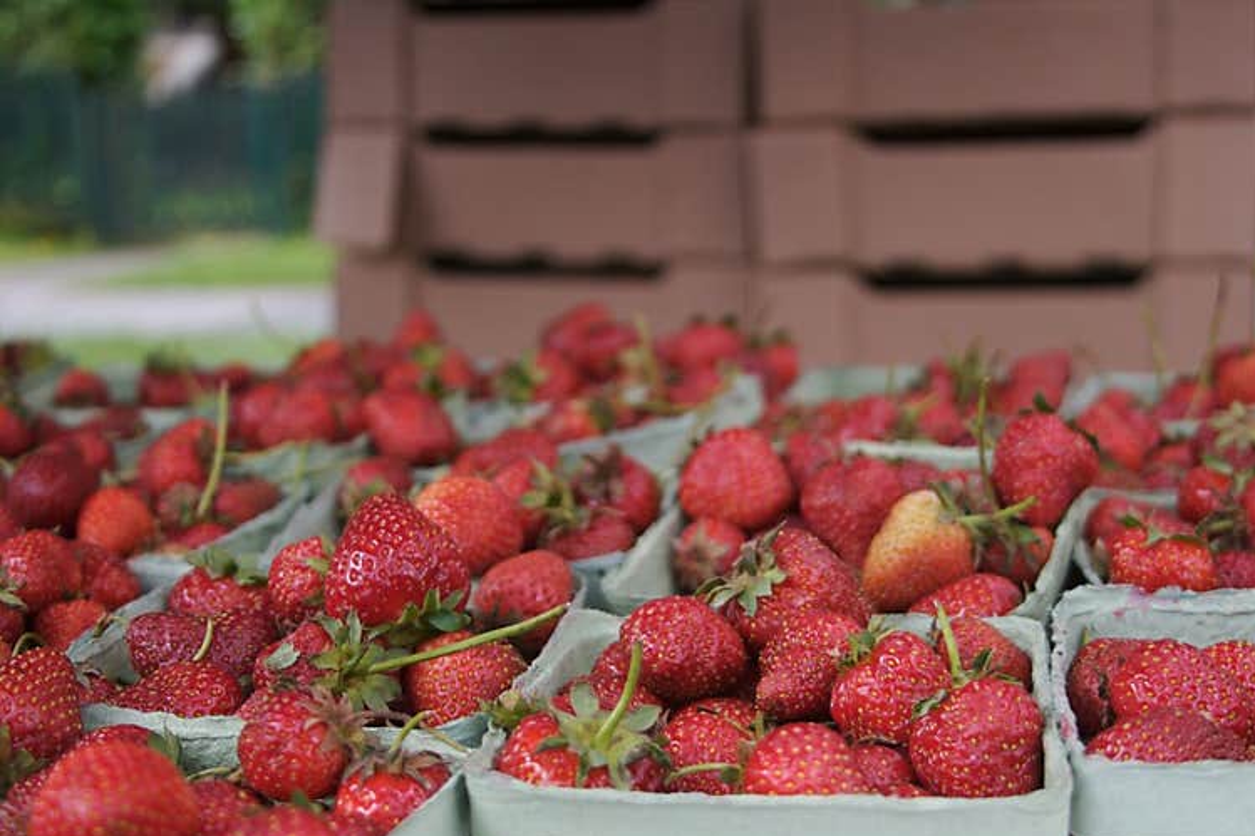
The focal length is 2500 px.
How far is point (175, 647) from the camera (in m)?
0.666
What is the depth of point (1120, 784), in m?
0.562
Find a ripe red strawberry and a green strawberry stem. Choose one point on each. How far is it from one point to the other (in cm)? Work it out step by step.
Ripe red strawberry: at (116, 813), depth ≈ 53.0 cm
Green strawberry stem: at (468, 642), depth ≈ 61.3 cm
Gap across the image ≈ 7.4 cm
Depth gap = 61.3 - 53.0 = 8.3 cm
Distance = √(gap across the image² + depth gap²) = √(7.4² + 8.3²) = 11.1 cm
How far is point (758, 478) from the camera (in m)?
0.756
